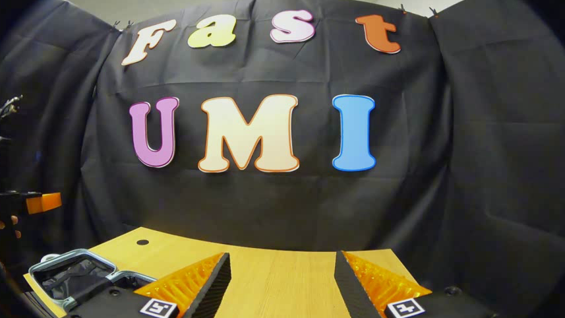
Can you tell how far the point at <187, 142> is from the camera?
Around 75.9 cm.
What's the additional depth of the point at <451, 113> compared with the wooden table located at <273, 293>?
Around 23.4 cm.
How far off is the wooden table located at <273, 293> from the point at <181, 192>?
Around 54.6 cm.
